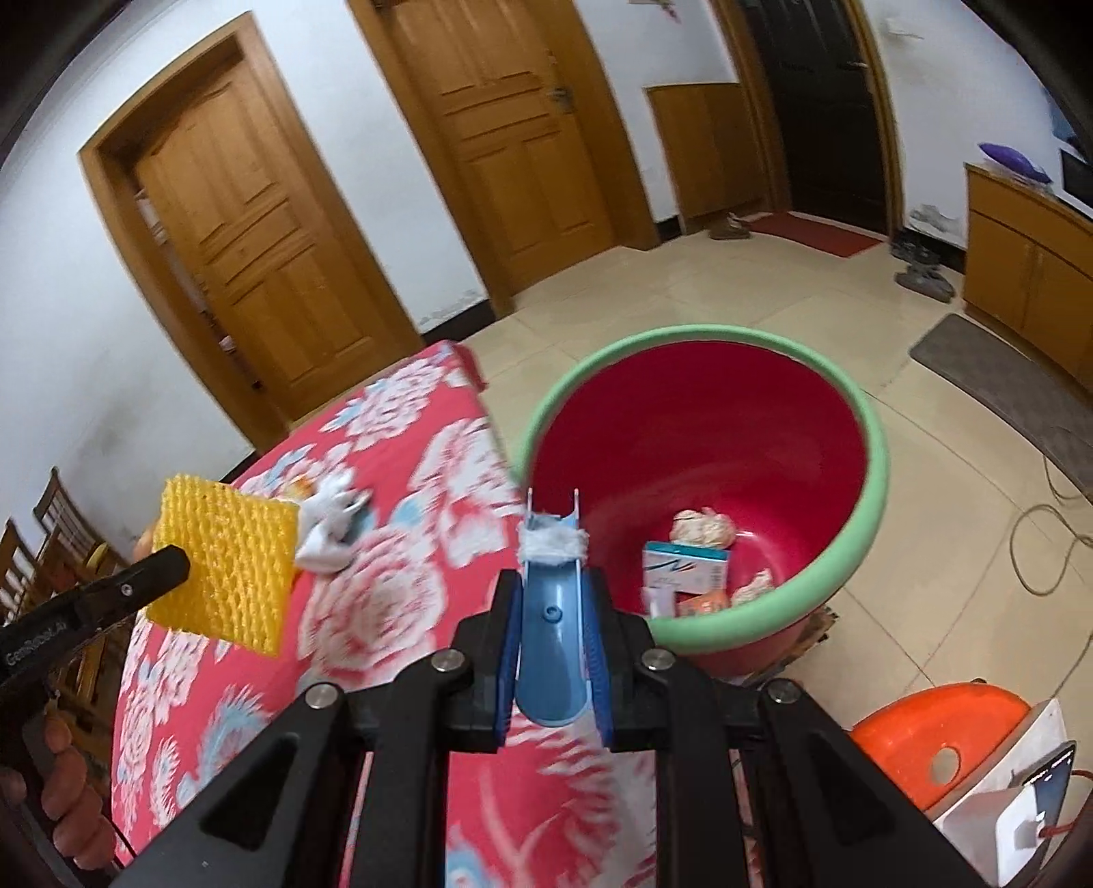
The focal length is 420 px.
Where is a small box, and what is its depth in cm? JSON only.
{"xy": [681, 568], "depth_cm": 40.5}
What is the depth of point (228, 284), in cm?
144.3
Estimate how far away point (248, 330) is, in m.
1.63
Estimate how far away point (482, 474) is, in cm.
26.5
